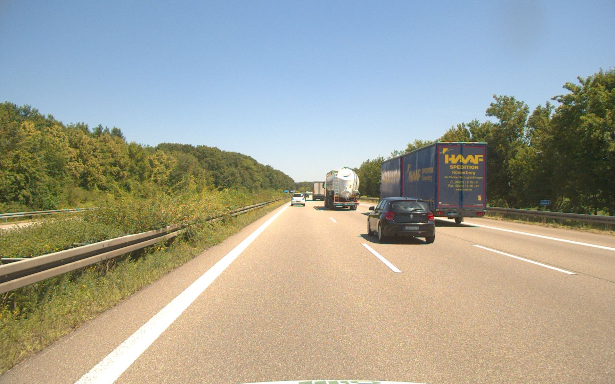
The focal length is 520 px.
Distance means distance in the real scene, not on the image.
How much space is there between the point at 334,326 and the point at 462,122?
184 ft

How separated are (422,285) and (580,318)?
2638mm

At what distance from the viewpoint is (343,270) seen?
10386 millimetres

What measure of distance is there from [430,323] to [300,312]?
66.0 inches

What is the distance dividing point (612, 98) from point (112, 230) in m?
29.8

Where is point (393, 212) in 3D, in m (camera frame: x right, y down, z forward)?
(2.36, 0.66, 15.03)

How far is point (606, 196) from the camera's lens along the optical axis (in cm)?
3114

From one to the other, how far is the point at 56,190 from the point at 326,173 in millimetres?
29045

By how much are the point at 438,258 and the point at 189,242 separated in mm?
6253

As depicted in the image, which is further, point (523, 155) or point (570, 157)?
point (523, 155)

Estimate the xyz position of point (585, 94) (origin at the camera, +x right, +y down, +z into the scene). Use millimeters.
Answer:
(16525, -5484, 31373)

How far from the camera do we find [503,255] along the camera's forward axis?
43.3ft

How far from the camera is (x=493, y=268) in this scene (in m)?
10.9

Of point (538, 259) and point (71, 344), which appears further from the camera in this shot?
point (538, 259)

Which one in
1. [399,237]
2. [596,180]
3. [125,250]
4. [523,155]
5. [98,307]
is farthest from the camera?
[523,155]

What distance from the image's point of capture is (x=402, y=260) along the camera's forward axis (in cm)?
1211

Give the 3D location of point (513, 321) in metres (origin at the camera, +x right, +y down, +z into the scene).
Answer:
(2.45, 1.54, 6.30)

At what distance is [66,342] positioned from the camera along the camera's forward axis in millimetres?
5218

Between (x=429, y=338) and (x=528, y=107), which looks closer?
(x=429, y=338)

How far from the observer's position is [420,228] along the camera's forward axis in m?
15.0

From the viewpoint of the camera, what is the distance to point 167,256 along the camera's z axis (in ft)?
36.4

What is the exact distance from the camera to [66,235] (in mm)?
8687

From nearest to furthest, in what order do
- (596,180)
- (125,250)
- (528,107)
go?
(125,250)
(596,180)
(528,107)
